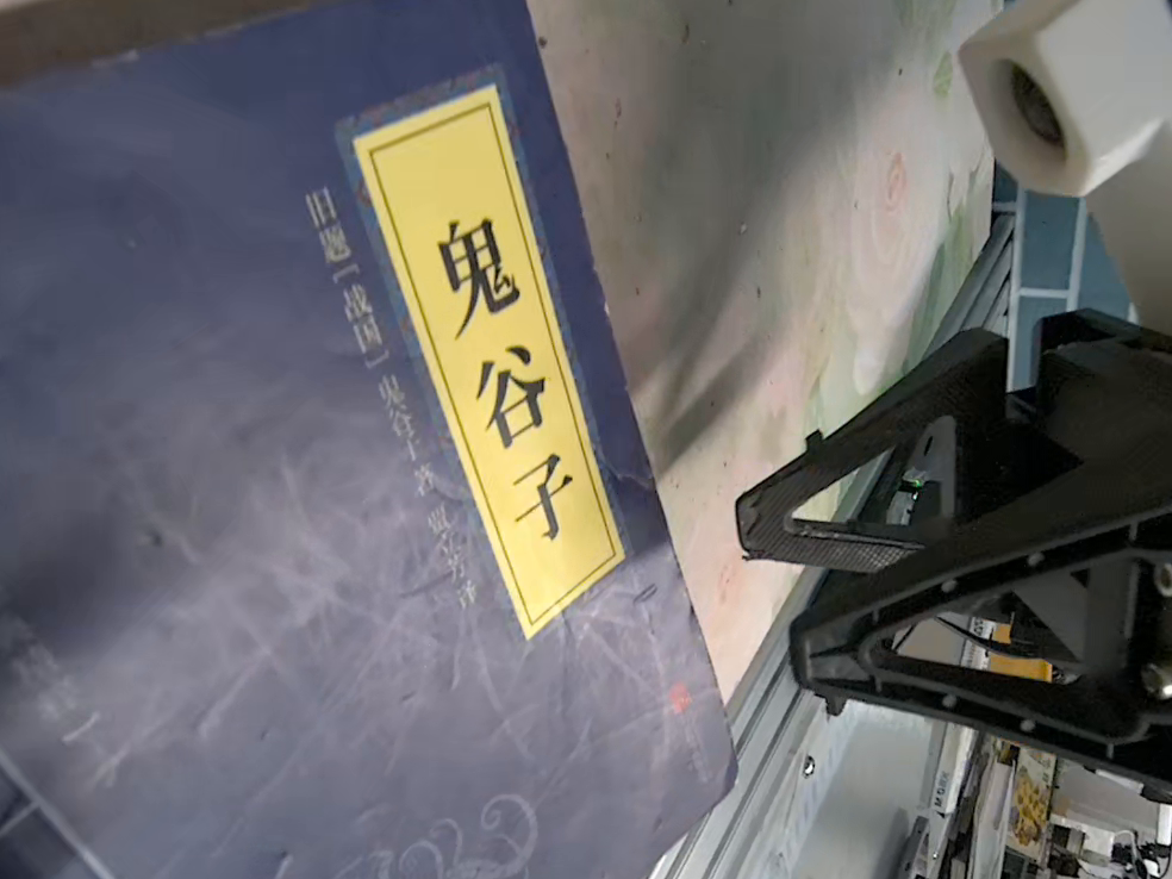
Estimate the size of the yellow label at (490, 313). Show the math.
True size: about 8.7 cm
Opposite edges: (423, 110), (583, 592)
Apparent size = sqrt((583 - 423)^2 + (592 - 110)^2) = 508 px
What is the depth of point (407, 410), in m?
0.127
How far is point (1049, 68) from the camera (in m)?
0.123
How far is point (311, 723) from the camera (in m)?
0.124
